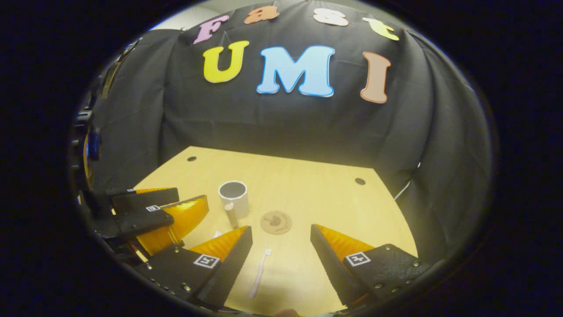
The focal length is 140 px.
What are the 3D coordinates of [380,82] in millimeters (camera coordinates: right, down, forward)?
(453, -413, 426)

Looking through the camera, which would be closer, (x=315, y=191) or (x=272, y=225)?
(x=272, y=225)

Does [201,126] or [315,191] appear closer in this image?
[315,191]

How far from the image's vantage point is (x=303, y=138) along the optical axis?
673mm

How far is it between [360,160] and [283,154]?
415 mm

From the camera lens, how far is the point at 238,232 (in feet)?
0.403

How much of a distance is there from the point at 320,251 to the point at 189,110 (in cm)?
97.3

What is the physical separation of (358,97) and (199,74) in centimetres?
87.6

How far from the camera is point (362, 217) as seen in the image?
38.9 centimetres

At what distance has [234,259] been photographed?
79 mm

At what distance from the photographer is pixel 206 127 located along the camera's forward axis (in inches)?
28.95

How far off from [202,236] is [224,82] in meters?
0.782

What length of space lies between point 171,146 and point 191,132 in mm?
296

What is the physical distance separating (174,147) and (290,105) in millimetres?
915

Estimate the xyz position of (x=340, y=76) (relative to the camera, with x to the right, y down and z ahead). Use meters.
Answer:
(0.251, -0.416, 0.462)

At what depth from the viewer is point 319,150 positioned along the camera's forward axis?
0.689 m

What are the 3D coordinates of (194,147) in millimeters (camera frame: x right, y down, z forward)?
(-589, -111, 811)

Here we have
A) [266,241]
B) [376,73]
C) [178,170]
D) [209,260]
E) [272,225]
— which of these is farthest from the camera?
[178,170]

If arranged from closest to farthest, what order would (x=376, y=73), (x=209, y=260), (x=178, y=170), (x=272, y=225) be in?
(x=209, y=260), (x=272, y=225), (x=376, y=73), (x=178, y=170)

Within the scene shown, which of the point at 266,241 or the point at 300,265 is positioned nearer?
the point at 300,265

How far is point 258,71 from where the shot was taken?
544mm

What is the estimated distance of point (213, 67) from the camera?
54.8 cm

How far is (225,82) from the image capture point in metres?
0.595
